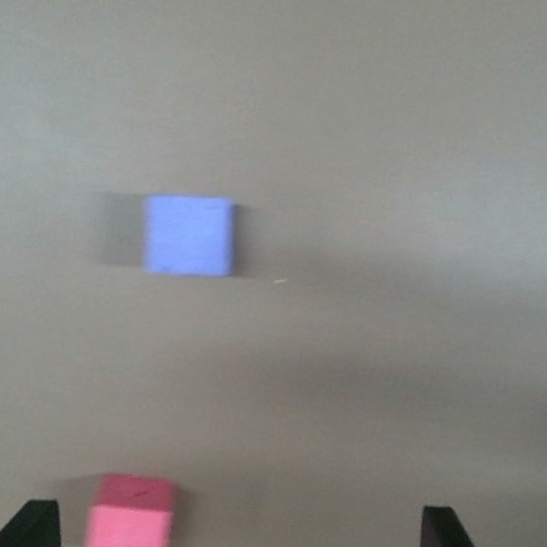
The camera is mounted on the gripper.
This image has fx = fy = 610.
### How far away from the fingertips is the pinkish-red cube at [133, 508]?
36.5 centimetres

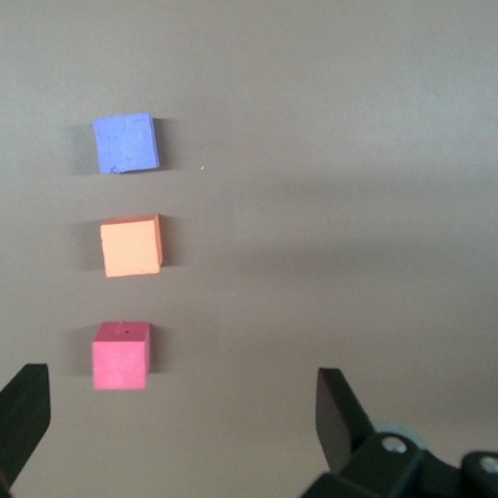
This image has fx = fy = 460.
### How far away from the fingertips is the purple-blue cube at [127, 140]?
36.5 centimetres

